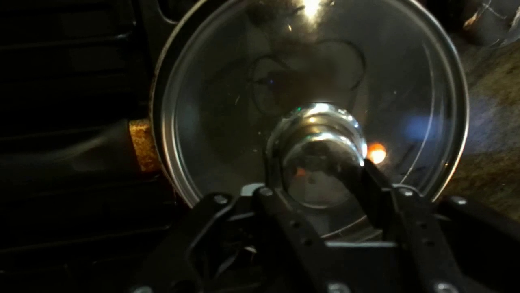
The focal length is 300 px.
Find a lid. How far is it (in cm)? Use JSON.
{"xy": [266, 58], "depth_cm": 17.5}
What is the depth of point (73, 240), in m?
0.271
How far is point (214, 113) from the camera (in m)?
0.189
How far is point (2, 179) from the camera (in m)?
0.197
